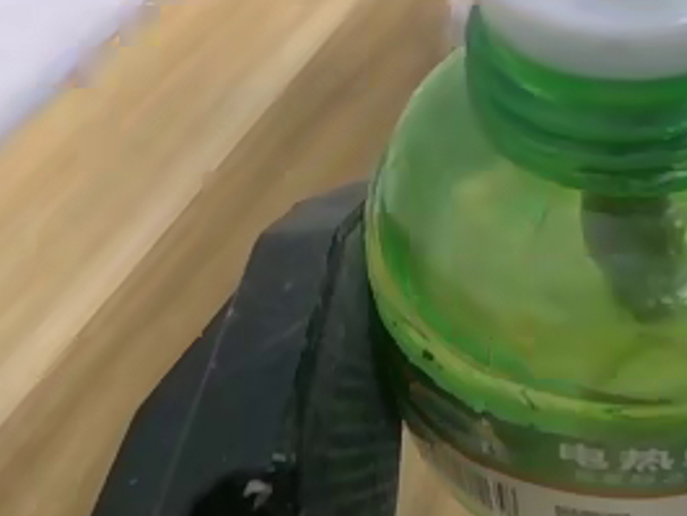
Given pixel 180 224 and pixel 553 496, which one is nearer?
pixel 553 496

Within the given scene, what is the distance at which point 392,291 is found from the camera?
78 millimetres

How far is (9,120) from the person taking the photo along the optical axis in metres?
0.326

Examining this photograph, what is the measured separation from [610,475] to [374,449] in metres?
0.018

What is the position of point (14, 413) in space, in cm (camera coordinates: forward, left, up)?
(26.6, 7.6, -3.6)

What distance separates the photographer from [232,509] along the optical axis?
0.065 meters

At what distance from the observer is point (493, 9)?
0.214 ft

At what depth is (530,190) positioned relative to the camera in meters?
0.070

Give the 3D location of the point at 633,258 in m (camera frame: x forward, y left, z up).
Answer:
(0.068, -0.020, 0.000)

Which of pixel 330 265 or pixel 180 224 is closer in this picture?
pixel 330 265

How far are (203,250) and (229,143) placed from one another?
0.040 m

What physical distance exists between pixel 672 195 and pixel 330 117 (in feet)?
0.841

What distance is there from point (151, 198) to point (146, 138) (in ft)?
0.082

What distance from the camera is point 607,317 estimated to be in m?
0.069

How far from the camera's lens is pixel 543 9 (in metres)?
0.061

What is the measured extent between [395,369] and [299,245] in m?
0.012

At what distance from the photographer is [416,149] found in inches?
3.08

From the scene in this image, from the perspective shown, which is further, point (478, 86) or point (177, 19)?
point (177, 19)

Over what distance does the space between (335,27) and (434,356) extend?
0.285 meters

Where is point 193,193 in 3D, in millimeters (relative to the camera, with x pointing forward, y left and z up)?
(305, 42, 19)

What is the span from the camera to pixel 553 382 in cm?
7.1
